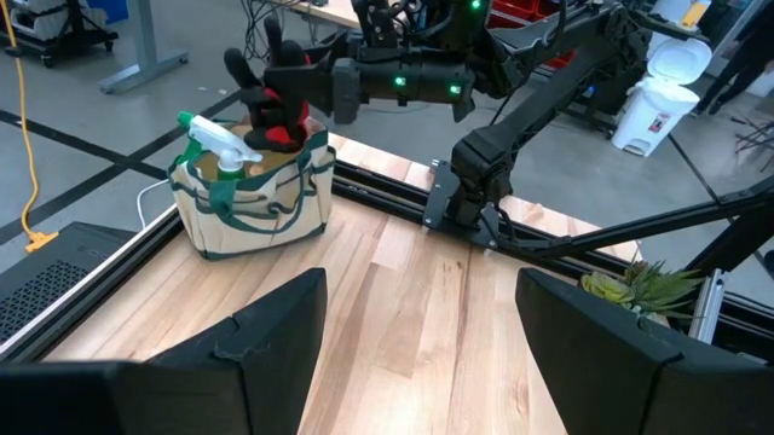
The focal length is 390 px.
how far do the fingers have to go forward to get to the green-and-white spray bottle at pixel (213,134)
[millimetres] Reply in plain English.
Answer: Projected onto the approach axis, the distance from the fingertips to the green-and-white spray bottle at pixel (213,134) comes to 324 millimetres.
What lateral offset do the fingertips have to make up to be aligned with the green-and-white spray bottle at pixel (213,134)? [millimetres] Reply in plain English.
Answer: The arm's lateral step to align the jaws with the green-and-white spray bottle at pixel (213,134) is 200 millimetres left.
